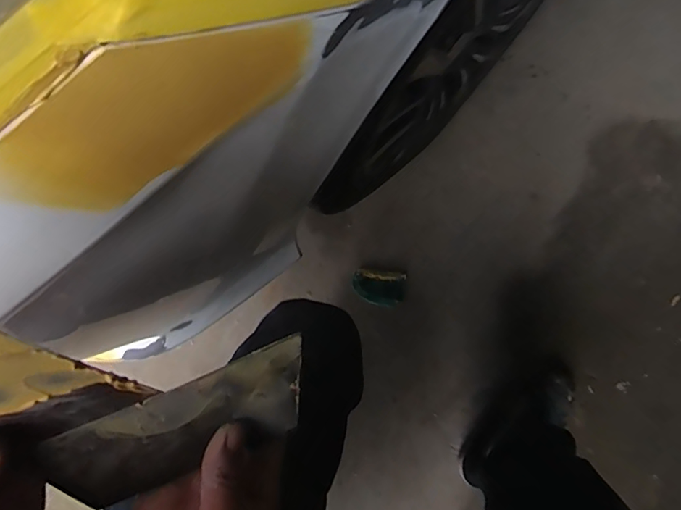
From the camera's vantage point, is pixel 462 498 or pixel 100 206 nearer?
pixel 100 206

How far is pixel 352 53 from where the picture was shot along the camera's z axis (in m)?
0.283

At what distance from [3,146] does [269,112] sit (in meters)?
0.133

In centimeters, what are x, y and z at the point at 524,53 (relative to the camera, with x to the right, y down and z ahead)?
(39.6, -43.4, 99.2)

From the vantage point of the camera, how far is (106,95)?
0.669ft

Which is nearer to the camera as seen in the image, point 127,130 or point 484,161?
point 127,130

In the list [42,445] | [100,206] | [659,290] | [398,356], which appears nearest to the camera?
[42,445]

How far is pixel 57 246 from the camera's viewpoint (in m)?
0.246

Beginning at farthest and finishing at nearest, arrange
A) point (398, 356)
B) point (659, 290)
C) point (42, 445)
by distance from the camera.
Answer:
point (659, 290), point (398, 356), point (42, 445)

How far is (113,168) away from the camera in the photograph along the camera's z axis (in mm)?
233

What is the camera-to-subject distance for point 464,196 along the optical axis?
0.934 meters

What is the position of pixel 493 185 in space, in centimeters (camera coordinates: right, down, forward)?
(31.3, -14.3, 94.3)

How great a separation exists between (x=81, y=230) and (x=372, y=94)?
8.59 inches

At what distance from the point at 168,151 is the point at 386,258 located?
2.248ft

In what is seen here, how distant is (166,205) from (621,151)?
39.25 inches

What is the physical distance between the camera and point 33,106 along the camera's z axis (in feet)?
0.627

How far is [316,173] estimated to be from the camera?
397mm

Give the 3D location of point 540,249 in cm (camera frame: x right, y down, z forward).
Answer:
(40.7, -1.1, 93.4)

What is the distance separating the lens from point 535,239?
93.1 centimetres

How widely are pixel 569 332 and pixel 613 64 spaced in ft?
1.957

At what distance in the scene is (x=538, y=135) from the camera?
3.167 feet

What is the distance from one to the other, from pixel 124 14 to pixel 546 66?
102.0 centimetres

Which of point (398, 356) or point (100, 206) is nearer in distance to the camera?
point (100, 206)
